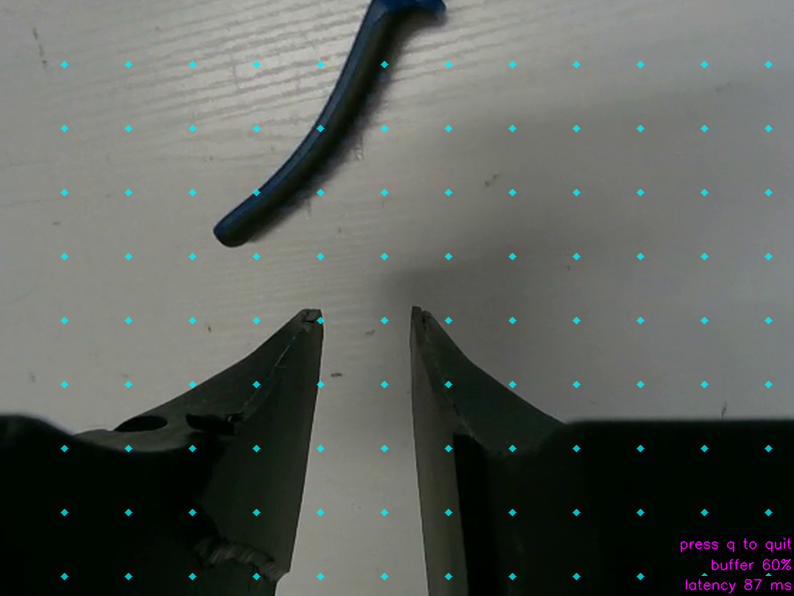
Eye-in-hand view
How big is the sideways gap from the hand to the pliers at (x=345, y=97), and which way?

Left: 0.007 m.

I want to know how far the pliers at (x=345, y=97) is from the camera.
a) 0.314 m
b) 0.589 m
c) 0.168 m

c)

